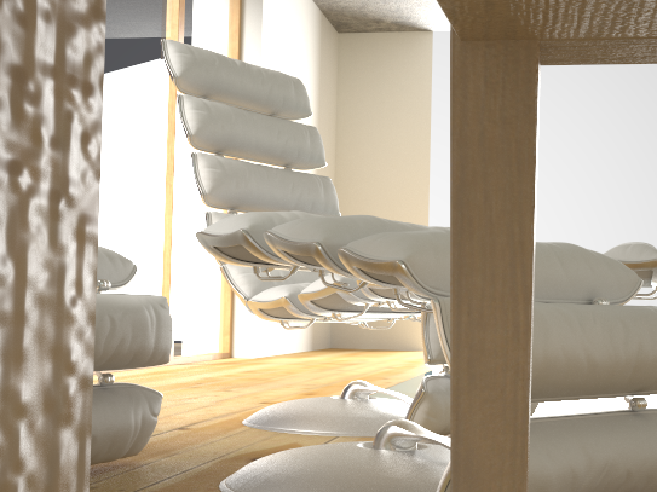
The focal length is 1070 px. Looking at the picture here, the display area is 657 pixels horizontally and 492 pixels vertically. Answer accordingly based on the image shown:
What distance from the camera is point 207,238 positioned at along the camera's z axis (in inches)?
64.8

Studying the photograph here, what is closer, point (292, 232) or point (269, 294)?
point (292, 232)

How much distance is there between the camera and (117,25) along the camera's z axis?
15.3ft

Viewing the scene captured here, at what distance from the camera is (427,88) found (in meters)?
8.21

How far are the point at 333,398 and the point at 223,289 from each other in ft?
11.6

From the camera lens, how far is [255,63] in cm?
629

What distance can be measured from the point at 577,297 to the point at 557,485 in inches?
13.9

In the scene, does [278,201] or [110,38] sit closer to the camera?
[278,201]

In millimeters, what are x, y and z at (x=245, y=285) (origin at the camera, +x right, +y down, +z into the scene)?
(-198, 95, 2561)

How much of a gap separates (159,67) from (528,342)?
4873 mm

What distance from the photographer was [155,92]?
5.09 metres

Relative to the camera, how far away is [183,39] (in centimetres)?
539

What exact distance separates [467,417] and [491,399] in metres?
0.01

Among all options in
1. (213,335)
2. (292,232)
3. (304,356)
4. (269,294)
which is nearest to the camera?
(292,232)

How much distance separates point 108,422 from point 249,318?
445 centimetres

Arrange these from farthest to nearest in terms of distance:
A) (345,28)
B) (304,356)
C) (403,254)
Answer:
1. (345,28)
2. (304,356)
3. (403,254)

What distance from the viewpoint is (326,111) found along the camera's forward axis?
7.99 meters

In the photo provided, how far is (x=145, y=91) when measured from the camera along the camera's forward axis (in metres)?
4.98

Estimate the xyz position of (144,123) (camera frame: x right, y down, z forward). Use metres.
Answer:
(-0.84, -0.56, 4.96)

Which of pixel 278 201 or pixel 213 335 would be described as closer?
pixel 278 201

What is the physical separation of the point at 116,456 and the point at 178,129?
3.67 meters

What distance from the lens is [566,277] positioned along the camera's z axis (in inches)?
61.9

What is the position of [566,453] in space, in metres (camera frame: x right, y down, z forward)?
(0.31, 0.27, 1.36)
